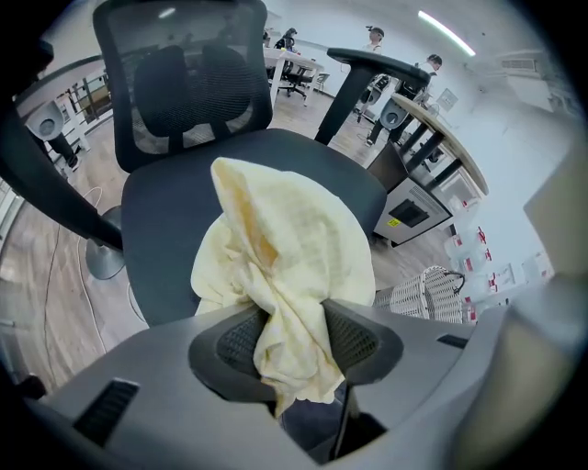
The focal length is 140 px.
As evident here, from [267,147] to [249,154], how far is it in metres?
0.059

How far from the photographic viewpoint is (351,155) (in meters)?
1.595

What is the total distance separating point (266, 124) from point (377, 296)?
3.011 ft

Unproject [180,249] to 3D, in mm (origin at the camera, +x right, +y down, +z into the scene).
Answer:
(-183, 29, 186)

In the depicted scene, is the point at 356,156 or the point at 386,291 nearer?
the point at 386,291

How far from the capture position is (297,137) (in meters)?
0.384

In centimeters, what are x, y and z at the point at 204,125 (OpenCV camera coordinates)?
(-26.8, -31.8, 31.0)

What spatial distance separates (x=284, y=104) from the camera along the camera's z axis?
2064 mm

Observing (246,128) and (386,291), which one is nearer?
(246,128)

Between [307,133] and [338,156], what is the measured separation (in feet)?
5.555

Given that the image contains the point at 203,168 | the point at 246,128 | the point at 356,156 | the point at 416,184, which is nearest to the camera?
the point at 203,168

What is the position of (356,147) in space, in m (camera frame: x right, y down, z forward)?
(0.936, -1.257, 1.781)

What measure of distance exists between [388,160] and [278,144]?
0.751 metres

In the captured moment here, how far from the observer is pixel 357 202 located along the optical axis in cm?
29.5

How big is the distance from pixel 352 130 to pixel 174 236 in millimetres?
2978

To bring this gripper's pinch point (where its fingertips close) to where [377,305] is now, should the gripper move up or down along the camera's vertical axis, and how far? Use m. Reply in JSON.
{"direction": "down", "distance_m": 0.300}

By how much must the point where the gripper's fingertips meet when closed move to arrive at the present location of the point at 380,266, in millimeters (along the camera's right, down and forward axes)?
(640, 213, 814)

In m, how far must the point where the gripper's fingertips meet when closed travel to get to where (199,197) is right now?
0.255

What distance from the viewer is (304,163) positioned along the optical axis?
0.321m

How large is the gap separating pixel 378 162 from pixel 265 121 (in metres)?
0.795

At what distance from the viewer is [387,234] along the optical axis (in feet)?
2.954

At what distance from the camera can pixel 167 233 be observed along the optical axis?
0.189m

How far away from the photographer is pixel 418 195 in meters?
0.579

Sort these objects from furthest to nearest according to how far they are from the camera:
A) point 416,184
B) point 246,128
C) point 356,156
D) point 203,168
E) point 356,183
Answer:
point 356,156, point 416,184, point 246,128, point 356,183, point 203,168

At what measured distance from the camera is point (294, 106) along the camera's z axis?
210.0 cm

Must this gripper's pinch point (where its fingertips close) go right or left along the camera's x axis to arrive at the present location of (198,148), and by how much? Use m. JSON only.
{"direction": "left", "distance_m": 0.267}
